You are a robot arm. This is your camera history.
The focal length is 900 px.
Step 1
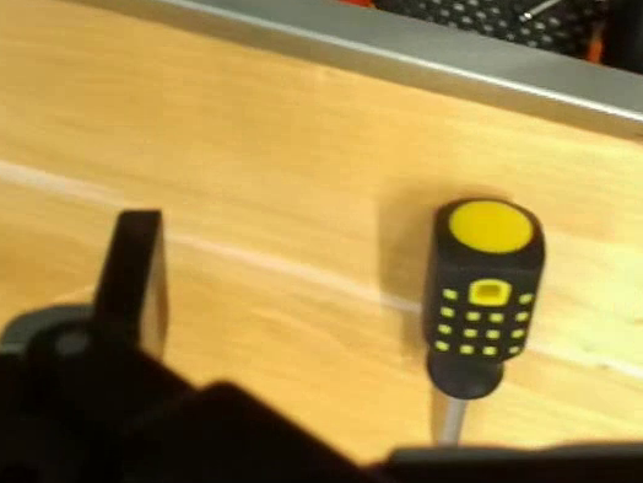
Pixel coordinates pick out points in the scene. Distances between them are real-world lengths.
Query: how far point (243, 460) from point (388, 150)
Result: About 237 millimetres apart.
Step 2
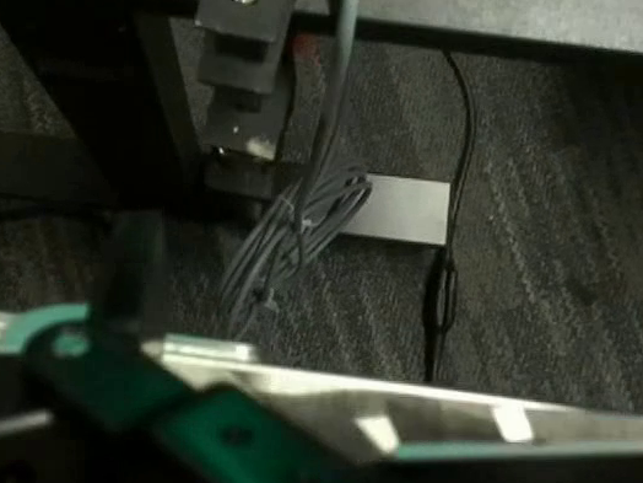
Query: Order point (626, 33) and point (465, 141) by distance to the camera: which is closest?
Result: Pretty sure it's point (626, 33).
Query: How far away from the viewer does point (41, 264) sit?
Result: 1056 millimetres, roughly.
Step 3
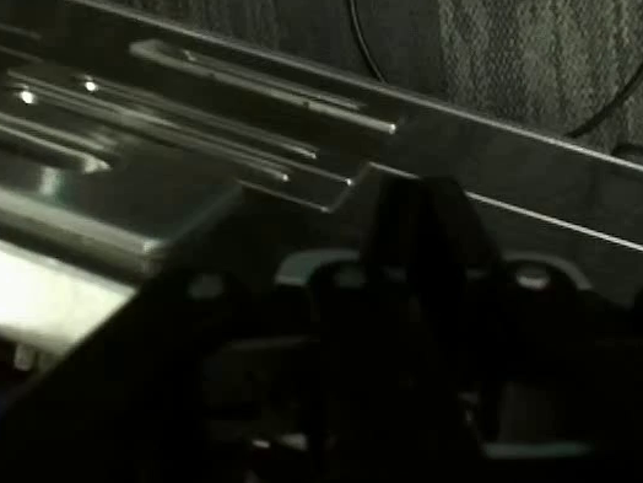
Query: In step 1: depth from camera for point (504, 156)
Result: 311 millimetres from the camera.
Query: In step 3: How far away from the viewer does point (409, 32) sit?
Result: About 1082 millimetres from the camera.
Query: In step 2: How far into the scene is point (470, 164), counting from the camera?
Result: Roughly 1185 millimetres from the viewpoint.
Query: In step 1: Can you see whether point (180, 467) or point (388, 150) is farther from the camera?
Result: Farther: point (388, 150)
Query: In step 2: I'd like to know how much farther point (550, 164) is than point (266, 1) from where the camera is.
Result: I'd say 980 millimetres.
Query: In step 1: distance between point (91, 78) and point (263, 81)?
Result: The distance is about 61 millimetres.
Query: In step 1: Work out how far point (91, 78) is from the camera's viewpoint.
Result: Around 311 millimetres.
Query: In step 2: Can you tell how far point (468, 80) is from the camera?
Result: About 1213 millimetres.
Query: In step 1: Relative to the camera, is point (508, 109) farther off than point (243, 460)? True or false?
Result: True.
